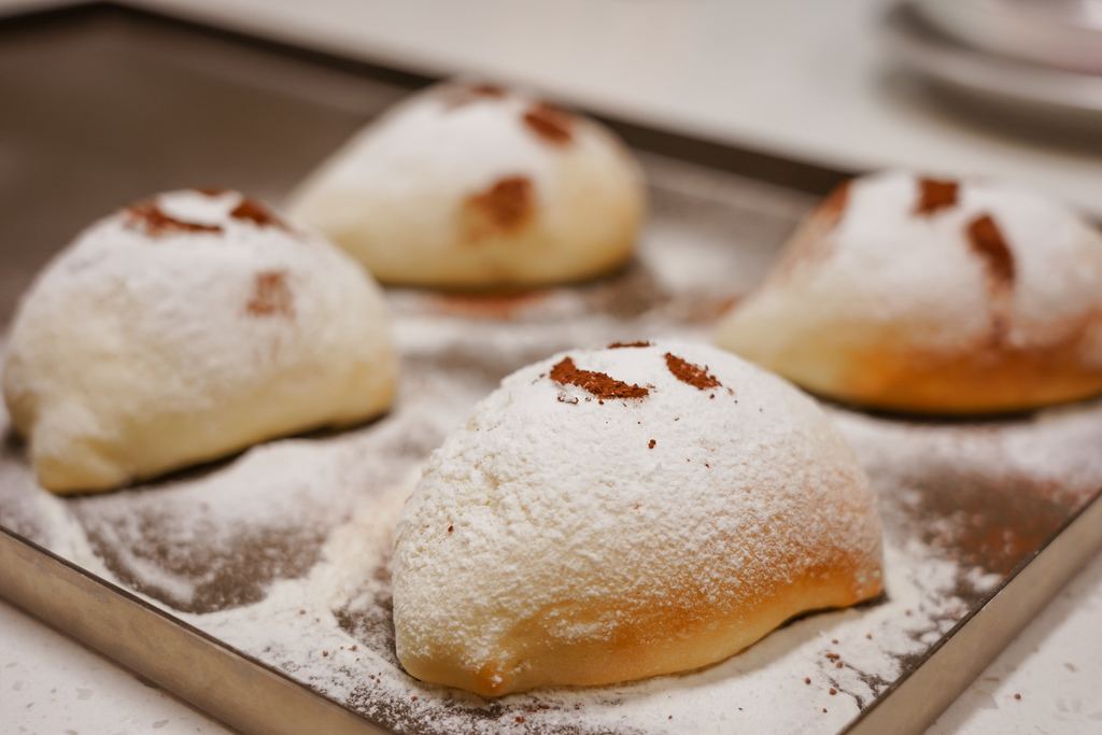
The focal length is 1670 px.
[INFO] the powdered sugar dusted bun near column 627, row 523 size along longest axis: 10cm.
